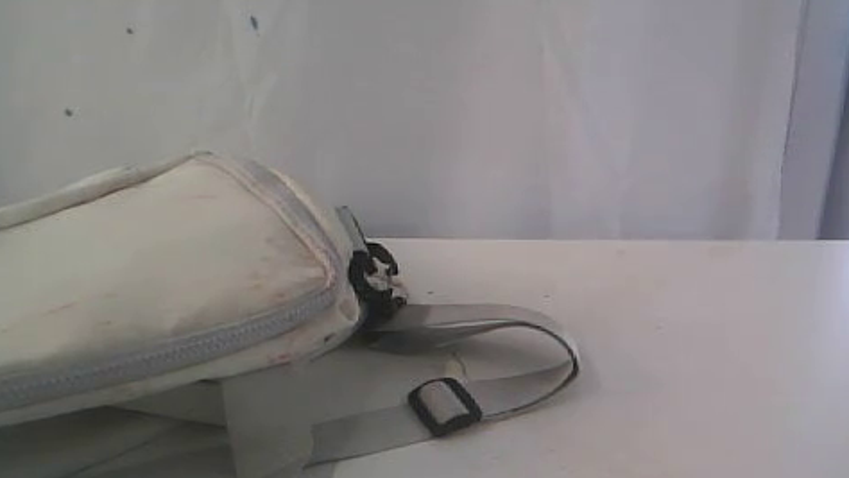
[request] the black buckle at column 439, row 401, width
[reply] about 3.2 cm
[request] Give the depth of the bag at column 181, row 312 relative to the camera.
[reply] about 42.5 cm
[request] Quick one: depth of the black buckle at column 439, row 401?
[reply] about 50.5 cm
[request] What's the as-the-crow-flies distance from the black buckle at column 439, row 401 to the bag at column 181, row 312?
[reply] about 14.6 cm
